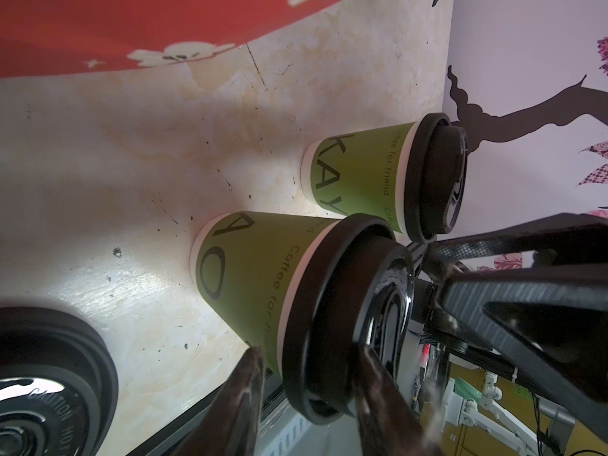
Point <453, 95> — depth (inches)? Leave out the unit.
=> 23.3
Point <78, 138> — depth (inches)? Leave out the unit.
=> 4.6
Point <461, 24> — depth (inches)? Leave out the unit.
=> 21.7
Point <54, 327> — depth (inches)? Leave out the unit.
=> 4.4
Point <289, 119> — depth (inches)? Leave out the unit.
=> 8.4
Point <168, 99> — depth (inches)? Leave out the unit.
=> 5.6
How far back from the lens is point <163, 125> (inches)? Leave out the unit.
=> 5.6
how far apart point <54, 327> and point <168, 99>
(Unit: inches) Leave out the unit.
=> 4.6
